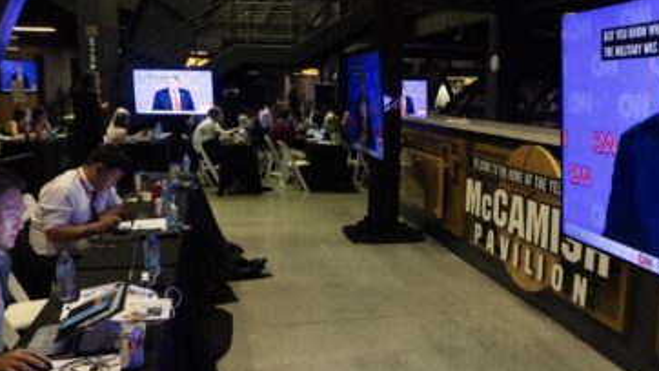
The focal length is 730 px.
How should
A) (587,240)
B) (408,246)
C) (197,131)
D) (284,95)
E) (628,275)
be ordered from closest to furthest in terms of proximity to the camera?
1. (587,240)
2. (628,275)
3. (408,246)
4. (197,131)
5. (284,95)

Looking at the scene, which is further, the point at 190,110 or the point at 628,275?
the point at 190,110

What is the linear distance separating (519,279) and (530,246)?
0.34m

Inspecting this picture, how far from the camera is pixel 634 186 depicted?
271 centimetres

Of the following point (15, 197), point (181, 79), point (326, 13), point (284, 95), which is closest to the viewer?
point (15, 197)

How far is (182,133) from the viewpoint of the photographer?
14.8m

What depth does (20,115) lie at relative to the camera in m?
13.9

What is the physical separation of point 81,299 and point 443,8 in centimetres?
751

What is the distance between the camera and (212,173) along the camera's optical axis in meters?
12.1

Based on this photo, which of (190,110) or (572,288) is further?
(190,110)

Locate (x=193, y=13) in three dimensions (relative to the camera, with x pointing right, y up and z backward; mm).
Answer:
(-3912, 5059, -23097)

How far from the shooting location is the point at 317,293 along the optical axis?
5.91 meters

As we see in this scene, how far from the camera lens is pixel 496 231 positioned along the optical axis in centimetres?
594

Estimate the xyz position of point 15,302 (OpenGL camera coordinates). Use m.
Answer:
(-1.56, -0.60, -3.94)

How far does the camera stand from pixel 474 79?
22.7 meters

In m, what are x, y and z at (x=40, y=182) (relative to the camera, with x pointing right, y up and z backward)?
(-3.84, 0.00, -10.64)

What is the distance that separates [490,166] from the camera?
19.8ft

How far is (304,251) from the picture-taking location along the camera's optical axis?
7.44 metres

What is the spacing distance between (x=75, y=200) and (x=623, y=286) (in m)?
3.28

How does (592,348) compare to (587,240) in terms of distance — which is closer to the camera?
(587,240)

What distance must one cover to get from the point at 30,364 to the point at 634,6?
7.86 feet

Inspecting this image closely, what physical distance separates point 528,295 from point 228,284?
2.43 metres

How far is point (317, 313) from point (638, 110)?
325cm
